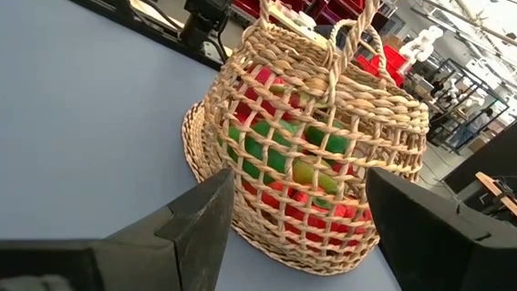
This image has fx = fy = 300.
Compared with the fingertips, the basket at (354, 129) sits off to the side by 6.7 centimetres to the right.
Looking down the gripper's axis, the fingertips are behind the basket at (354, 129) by 16.1 centimetres.
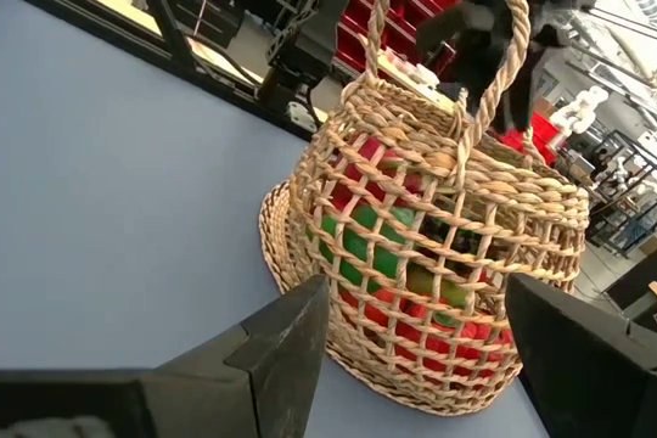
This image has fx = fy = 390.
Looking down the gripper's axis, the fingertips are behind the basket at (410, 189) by 17.4 centimetres.
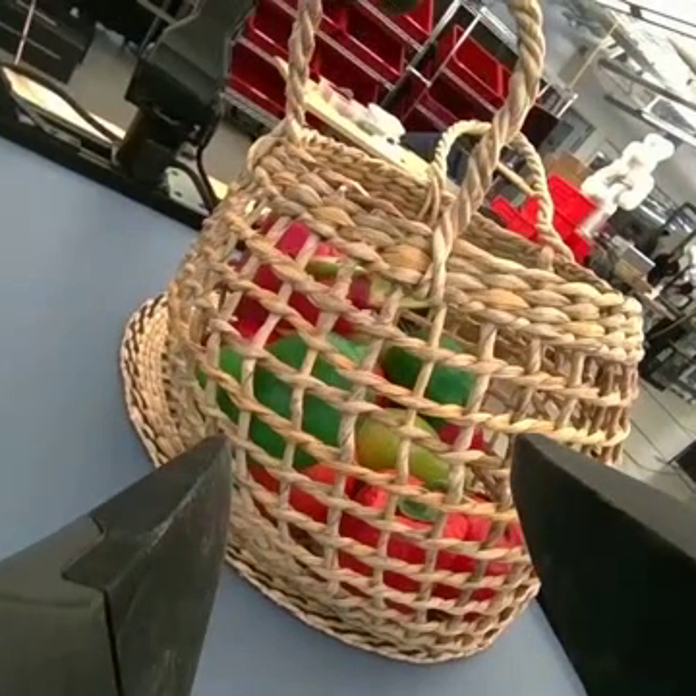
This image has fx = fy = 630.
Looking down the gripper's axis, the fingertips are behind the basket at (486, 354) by 16.0 centimetres.
